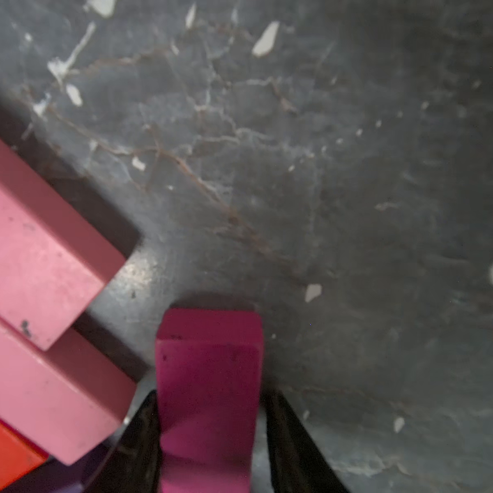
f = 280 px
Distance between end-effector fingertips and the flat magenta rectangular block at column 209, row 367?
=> 0.029 m from the fingertips.
